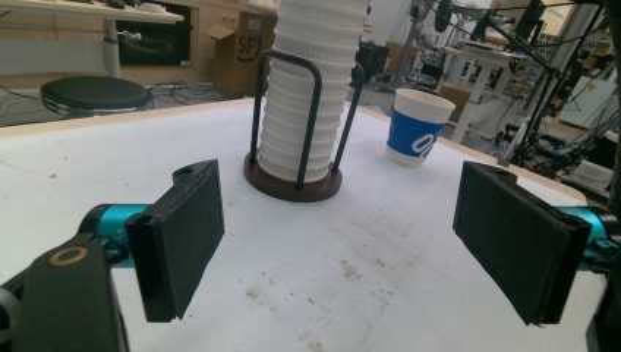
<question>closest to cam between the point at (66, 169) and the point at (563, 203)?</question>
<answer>The point at (66, 169).</answer>
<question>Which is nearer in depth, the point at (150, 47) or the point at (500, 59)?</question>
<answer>The point at (500, 59).</answer>
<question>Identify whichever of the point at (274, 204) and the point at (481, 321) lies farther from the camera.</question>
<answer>The point at (274, 204).</answer>
